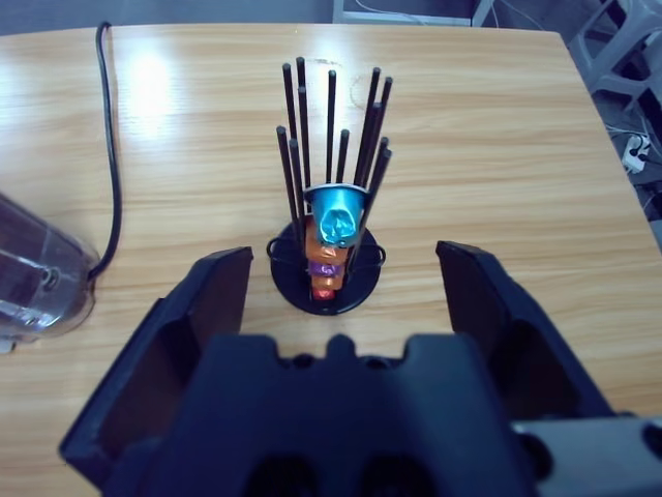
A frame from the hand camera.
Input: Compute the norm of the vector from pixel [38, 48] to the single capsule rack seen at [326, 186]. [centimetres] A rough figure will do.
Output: 50 cm
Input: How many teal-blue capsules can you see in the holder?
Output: There is one teal-blue capsule.
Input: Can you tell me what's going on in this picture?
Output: A dark gripper is reaching over a wooden table toward a black wire holder with a stack of colourful capsules, with a clear container and a black cable off to the left.
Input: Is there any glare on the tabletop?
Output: Yes, a bright patch at the upper left.
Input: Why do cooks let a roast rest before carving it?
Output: Resting helps the meat hold on to its juices when it's cut.
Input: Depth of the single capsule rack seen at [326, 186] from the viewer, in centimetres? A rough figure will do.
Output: 16 cm
